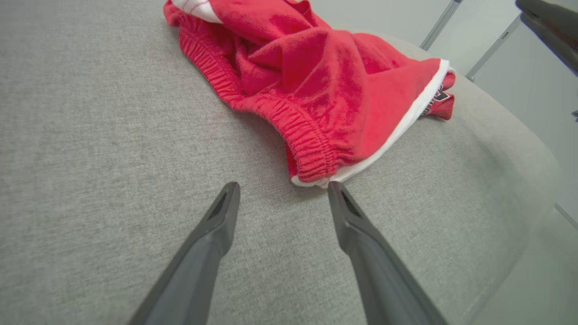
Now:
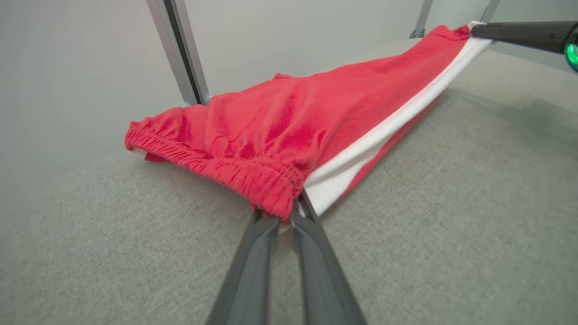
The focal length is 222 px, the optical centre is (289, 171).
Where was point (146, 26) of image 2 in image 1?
out of view
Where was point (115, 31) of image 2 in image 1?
out of view
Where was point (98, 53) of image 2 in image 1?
out of view
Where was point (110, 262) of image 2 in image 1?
[110, 11]
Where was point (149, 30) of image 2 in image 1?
out of view
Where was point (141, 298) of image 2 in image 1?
[123, 25]
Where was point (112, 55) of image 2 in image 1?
out of view
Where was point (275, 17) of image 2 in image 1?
out of view
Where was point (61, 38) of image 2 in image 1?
out of view
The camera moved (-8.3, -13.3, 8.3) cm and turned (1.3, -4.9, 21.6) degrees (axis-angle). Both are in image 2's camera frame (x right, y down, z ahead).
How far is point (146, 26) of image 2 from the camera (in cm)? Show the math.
Same point in image 1: out of view, so can't triangulate
Estimated depth ≈ 40.7 cm
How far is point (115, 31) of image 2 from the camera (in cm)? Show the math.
Same point in image 1: out of view, so can't triangulate
Estimated depth ≈ 38.0 cm
